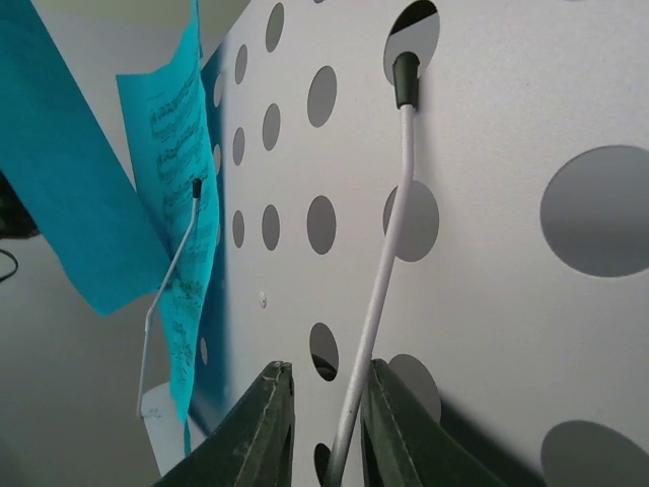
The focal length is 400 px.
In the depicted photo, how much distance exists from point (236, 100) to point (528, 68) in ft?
0.56

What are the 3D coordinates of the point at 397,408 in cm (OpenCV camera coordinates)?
(1.2, 2.8, 6.7)

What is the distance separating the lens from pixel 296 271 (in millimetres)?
154

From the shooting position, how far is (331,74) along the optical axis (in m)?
0.13

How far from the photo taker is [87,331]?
0.69m

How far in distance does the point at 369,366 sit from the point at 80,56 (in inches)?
32.86

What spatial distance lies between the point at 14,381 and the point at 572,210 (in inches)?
32.86

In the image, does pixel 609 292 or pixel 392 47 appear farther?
pixel 392 47

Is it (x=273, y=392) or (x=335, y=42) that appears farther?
(x=335, y=42)

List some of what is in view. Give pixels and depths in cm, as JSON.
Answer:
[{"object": "desk", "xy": [507, 152], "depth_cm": 7.5}]

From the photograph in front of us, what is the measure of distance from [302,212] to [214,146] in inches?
5.06

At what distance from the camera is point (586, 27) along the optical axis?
0.207 ft

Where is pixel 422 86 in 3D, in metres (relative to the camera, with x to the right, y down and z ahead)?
(0.023, -0.038, 0.094)

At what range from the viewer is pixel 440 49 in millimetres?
88

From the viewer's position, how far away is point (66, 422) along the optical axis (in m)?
0.70

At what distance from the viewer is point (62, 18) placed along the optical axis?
0.69 metres

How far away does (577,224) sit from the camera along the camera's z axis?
0.06m

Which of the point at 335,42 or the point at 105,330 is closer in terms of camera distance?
the point at 335,42
